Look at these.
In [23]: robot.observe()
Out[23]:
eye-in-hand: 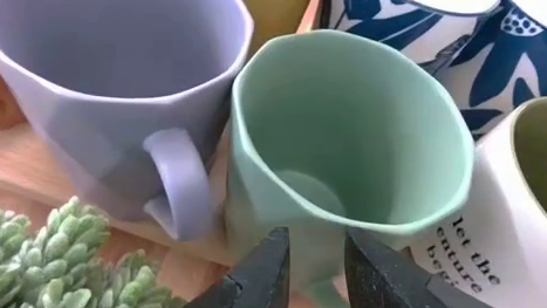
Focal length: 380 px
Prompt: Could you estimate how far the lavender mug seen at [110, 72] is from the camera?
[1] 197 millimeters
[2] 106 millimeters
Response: [1]

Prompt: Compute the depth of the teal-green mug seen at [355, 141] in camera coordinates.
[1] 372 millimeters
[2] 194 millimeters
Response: [2]

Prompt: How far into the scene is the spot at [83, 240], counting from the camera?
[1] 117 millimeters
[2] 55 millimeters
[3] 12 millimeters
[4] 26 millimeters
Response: [1]

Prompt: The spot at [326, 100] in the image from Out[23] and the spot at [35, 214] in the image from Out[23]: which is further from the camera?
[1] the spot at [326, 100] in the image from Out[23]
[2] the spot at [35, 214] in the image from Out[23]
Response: [2]

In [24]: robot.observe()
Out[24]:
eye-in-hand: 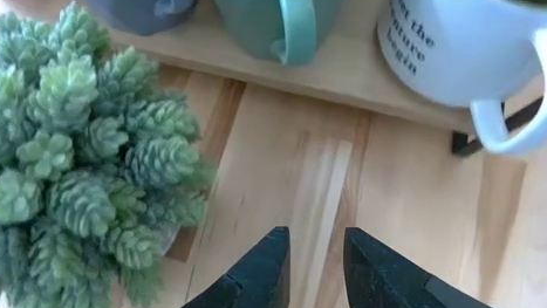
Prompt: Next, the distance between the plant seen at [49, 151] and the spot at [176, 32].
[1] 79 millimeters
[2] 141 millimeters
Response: [2]

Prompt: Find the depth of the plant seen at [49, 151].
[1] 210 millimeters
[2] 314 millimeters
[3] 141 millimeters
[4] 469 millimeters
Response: [3]

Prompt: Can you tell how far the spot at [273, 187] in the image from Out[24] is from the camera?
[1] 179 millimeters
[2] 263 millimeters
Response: [2]

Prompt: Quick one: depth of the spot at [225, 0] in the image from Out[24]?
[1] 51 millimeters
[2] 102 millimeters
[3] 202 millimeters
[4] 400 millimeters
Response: [3]

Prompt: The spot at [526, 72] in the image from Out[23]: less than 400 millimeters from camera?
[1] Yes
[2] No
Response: [1]

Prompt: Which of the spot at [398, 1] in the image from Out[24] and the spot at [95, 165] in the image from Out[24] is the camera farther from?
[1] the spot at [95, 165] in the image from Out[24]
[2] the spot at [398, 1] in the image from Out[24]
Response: [2]

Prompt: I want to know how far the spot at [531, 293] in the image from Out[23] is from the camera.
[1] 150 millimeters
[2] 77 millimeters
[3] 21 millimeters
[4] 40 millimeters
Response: [1]

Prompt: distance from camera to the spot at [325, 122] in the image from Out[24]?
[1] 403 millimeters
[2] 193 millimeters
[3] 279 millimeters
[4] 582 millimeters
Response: [3]

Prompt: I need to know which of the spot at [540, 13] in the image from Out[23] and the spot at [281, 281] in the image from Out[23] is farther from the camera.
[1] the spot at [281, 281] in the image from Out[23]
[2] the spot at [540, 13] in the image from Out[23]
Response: [2]

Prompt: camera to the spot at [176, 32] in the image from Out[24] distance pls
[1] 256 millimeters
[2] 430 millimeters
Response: [1]

